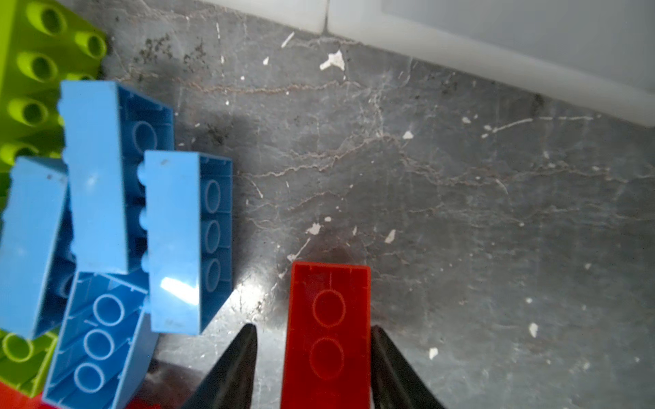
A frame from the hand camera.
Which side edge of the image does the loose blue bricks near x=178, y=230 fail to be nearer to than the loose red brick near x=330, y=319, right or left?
right
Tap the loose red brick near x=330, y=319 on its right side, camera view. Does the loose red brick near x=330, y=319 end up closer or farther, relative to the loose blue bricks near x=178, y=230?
closer
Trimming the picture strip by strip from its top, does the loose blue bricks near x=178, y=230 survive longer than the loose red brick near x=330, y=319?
no
